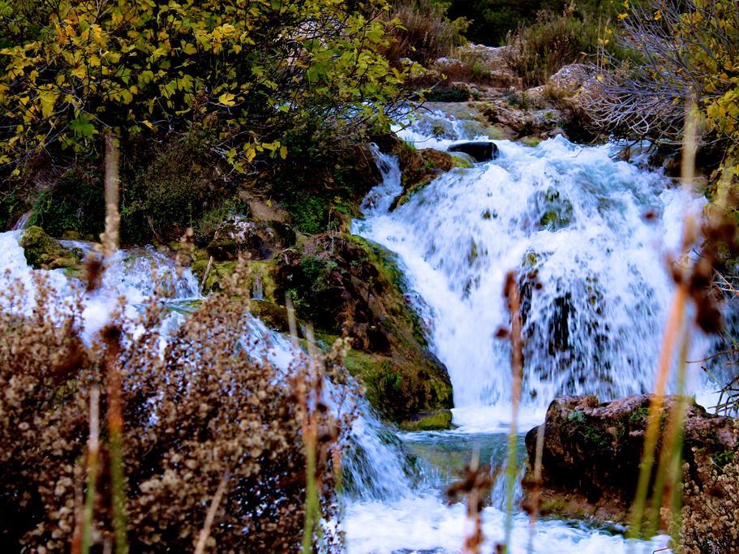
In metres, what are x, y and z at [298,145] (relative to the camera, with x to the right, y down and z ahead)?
(-0.78, -1.45, 7.68)

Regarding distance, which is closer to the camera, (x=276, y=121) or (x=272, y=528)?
(x=272, y=528)

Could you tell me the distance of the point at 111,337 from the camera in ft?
4.88

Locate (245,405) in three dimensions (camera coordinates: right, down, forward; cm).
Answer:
(-35, 37, 199)

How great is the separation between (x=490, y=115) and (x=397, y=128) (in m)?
2.13

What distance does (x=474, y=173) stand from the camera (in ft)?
29.1

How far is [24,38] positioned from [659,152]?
311 inches

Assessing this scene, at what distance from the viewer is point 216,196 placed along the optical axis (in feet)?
22.9

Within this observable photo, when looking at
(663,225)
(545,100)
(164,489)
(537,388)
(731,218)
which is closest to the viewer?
(164,489)

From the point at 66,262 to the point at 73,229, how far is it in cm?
83

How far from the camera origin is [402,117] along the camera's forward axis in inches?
387

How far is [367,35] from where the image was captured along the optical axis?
255 inches

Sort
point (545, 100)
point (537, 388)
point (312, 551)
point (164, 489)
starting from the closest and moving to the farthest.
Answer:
point (164, 489) < point (312, 551) < point (537, 388) < point (545, 100)

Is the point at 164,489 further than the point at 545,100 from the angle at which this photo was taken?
No

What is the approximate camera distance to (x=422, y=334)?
6.85m

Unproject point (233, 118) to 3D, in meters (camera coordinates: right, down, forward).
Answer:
(-1.42, -1.66, 7.29)

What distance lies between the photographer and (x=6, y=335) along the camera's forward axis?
2107mm

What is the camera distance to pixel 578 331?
6.94 metres

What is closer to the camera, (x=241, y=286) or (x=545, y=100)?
(x=241, y=286)

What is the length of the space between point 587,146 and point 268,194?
18.9ft

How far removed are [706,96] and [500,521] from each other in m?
5.24

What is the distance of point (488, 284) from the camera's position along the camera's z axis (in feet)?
24.5

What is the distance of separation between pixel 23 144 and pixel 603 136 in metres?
8.39
